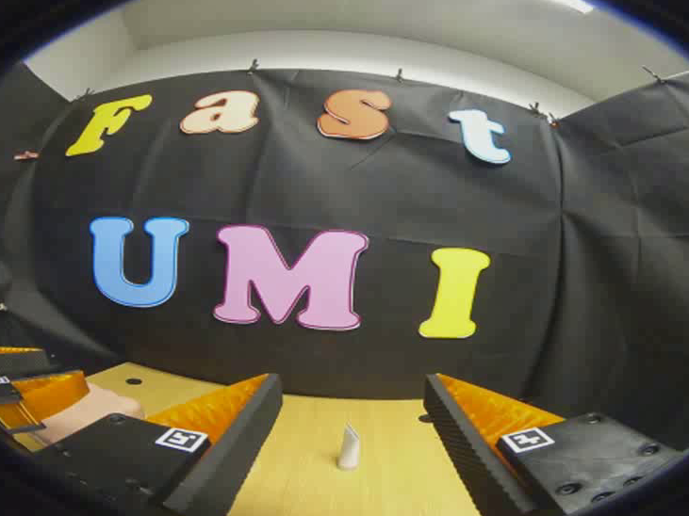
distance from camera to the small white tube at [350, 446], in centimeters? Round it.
It's roughly 40 cm from the lens.
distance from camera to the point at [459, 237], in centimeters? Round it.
It's roughly 69 cm from the lens.
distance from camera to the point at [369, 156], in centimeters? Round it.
It's roughly 67 cm from the lens.
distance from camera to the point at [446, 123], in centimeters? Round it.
It's roughly 69 cm from the lens.
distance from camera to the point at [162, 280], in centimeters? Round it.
It's roughly 63 cm from the lens.
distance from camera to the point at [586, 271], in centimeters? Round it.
It's roughly 64 cm from the lens.
